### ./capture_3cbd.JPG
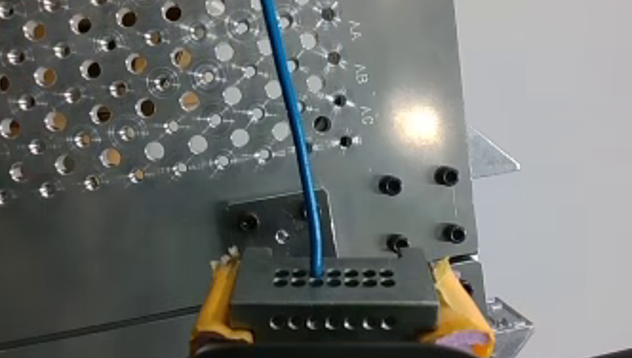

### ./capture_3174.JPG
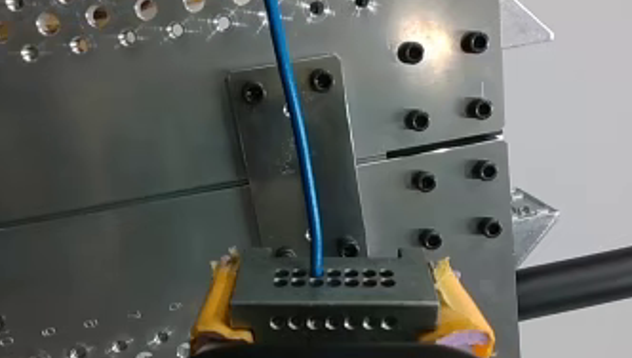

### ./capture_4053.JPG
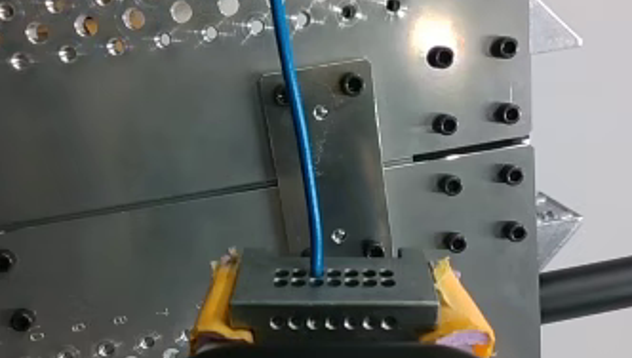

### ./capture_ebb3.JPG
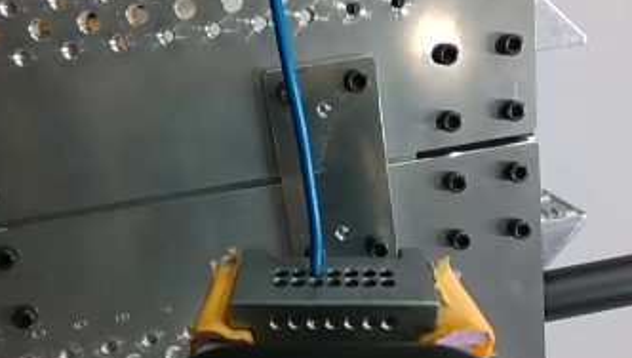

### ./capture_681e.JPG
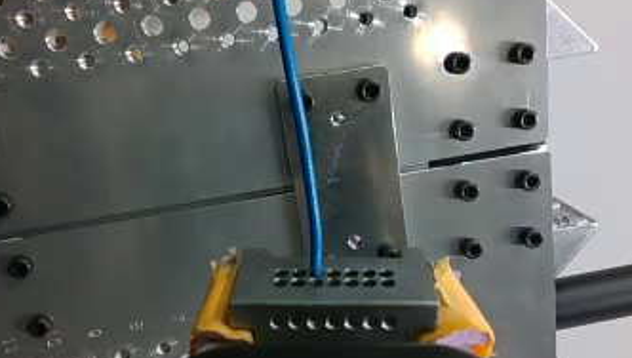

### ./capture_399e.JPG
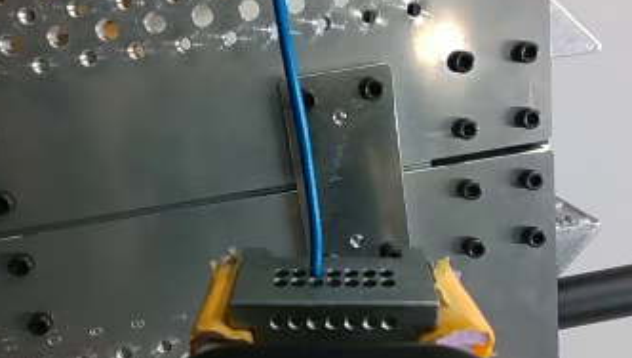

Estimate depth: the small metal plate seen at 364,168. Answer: Roughly 0.263 metres.
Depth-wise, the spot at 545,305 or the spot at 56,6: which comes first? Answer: The spot at 56,6.
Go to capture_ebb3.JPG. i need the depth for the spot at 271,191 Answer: Roughly 0.267 metres.
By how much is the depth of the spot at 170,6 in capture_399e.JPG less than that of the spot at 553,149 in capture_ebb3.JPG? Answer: 0.070 metres.
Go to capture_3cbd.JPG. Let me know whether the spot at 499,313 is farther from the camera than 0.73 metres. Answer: No.
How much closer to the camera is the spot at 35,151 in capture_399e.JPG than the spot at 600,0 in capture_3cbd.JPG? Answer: 0.055 metres.
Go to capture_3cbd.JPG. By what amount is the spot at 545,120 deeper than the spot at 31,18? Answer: Roughly 0.058 metres.
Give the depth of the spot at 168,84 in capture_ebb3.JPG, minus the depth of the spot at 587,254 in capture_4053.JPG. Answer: -0.090 metres.
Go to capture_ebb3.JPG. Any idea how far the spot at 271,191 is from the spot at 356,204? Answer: Roughly 0.041 metres.
